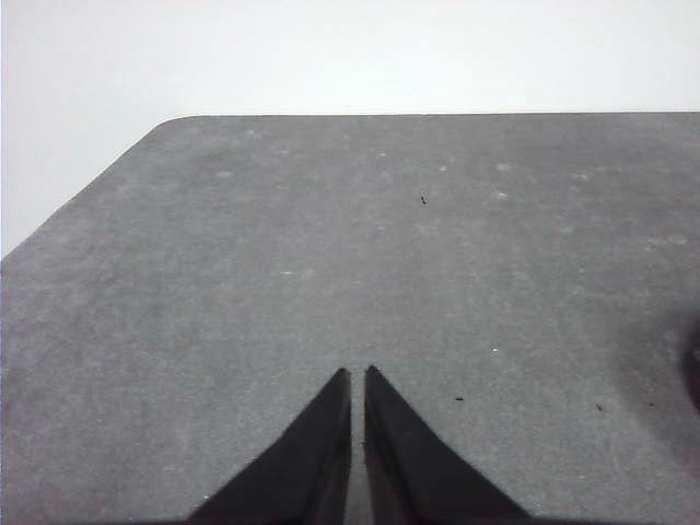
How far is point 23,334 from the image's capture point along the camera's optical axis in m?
0.32

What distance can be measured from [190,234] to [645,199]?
0.42 meters

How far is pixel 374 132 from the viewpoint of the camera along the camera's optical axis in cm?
64.4

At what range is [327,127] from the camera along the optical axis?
2.179 feet

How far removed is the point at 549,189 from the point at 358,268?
0.23m

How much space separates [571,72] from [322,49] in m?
0.34

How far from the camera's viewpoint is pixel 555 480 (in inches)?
8.97

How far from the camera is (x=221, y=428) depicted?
256 mm

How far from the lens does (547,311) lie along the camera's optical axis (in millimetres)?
332

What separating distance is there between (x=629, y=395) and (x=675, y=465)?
4.3 cm

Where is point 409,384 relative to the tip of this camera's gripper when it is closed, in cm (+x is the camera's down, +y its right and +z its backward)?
(3.8, 2.8, -15.5)

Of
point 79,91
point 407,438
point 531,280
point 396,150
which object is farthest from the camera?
point 79,91

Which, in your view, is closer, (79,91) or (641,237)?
(641,237)

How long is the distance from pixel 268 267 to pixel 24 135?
0.56 meters

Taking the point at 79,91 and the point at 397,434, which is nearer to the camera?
the point at 397,434

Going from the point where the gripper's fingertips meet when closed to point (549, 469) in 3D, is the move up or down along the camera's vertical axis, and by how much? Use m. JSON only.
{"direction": "down", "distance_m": 0.067}

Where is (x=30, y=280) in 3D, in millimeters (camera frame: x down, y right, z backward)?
(13, -244, -372)

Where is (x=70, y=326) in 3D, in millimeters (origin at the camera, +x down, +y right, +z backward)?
(41, -188, -326)

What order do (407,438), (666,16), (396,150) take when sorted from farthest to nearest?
(666,16), (396,150), (407,438)

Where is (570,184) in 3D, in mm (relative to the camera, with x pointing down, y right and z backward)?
(-79, 212, -499)

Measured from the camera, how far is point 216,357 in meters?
0.30

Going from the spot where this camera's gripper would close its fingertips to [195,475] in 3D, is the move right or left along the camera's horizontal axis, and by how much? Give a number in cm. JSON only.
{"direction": "left", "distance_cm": 7.7}

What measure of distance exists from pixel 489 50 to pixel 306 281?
0.47m

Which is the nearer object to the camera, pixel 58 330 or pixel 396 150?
pixel 58 330

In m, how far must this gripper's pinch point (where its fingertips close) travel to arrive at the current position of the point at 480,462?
0.14

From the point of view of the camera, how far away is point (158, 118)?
70.6 cm

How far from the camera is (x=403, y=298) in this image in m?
0.35
